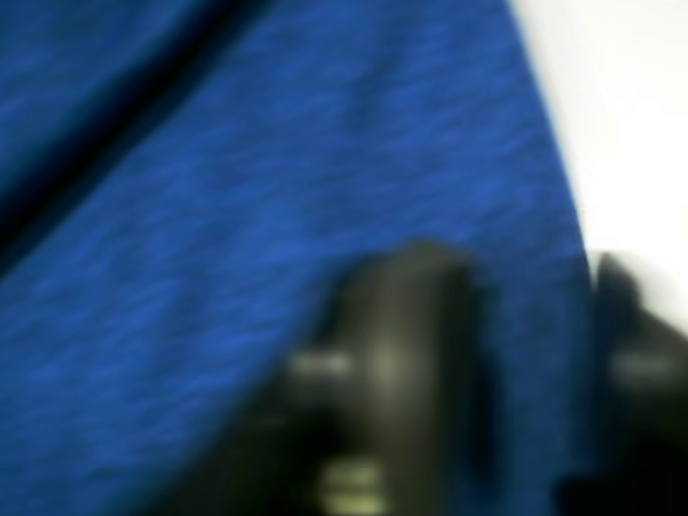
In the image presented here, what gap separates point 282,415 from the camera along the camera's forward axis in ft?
0.291

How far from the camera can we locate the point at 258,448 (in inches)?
3.29

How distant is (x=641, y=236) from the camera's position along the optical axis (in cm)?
10.5

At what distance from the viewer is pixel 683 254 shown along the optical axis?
0.103 metres

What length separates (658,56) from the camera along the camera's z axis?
11.1 centimetres

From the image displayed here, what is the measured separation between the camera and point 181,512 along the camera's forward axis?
75 millimetres

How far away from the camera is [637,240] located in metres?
0.105
